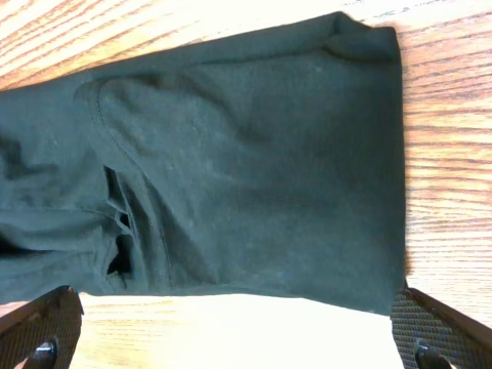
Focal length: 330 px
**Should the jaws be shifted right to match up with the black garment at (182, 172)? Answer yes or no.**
no

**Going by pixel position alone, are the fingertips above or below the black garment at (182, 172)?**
below

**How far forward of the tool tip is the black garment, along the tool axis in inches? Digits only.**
5.3

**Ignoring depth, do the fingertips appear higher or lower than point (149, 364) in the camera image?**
higher

